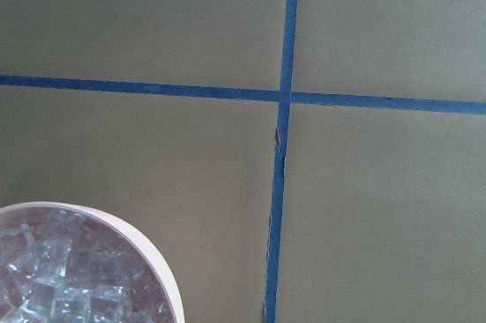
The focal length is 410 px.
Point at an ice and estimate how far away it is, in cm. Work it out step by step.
Position in the image: (106, 298)
Endpoints: (90, 303), (122, 303)
Size in pixels = 122 - 90 = 32 px
True size: about 2.5 cm
Depth = focal length * true size / size in pixels = 410 * 2.5 / 32 = 32.0 cm
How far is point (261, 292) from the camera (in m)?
0.356
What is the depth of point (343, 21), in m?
0.367
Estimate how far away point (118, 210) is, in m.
0.378
